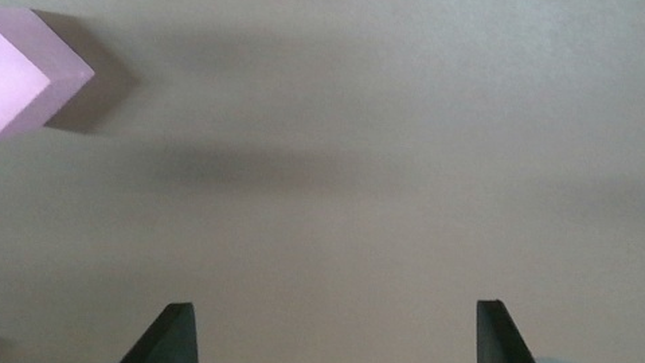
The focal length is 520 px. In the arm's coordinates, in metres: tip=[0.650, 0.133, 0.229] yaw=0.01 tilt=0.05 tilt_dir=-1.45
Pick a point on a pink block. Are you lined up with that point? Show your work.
Pink block: at (8, 73)
Where the gripper would land: (351, 150)
Error right in the picture ≈ -0.209 m
Error up in the picture ≈ 0.065 m
Picture right, in the arm's axes = (cos(yaw), sin(yaw)) = (cos(0.01), sin(0.01)) = (1.000, 0.010)
Picture up, in the arm's axes = (-sin(yaw), cos(yaw)) = (-0.010, 1.000)
Move = error right × picture right + error up × picture up = -0.209 × (1.000, 0.010) + 0.065 × (-0.010, 1.000) = (-0.210, 0.063) m
Goal = tip + move = (0.650, 0.133) + (-0.210, 0.063) = (0.440, 0.196) m
Length of the move = √((-0.210)² + 0.063²) = 0.219 m
Lined up (within 0.02 m)? 0.219 ≥ 0.02, so no
